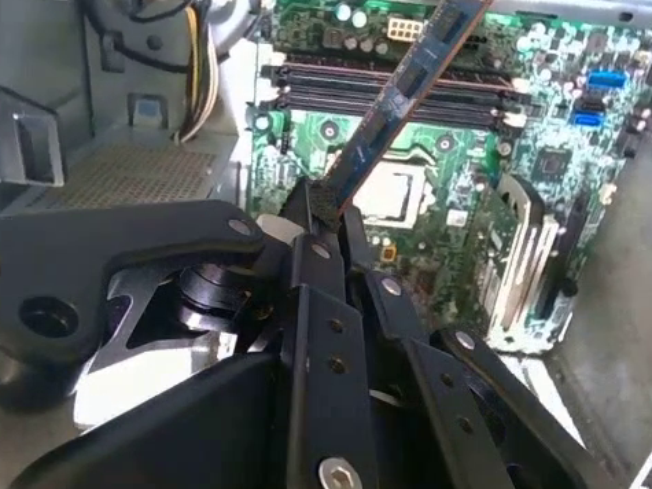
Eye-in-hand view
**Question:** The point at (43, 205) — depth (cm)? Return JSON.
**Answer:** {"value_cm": 24.3}

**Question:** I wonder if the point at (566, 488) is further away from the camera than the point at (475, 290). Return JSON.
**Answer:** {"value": false}

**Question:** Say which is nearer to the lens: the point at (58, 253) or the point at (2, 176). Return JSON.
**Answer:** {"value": "point at (58, 253)"}

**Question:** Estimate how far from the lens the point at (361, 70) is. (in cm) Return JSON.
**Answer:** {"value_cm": 31.0}

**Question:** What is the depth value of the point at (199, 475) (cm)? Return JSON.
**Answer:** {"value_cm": 6.2}

